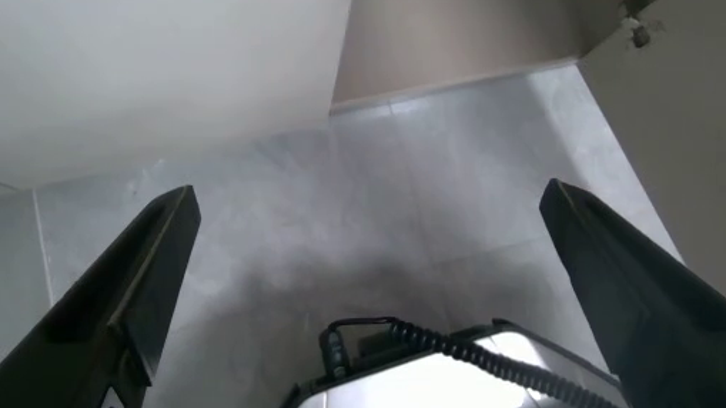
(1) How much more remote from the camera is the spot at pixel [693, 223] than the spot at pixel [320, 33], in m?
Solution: 0.239
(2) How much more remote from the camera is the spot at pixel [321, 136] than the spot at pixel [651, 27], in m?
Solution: 0.158
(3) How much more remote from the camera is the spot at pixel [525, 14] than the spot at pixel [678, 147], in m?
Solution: 0.100
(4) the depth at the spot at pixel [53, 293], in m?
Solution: 0.634
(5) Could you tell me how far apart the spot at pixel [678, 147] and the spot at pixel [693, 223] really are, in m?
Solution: 0.107
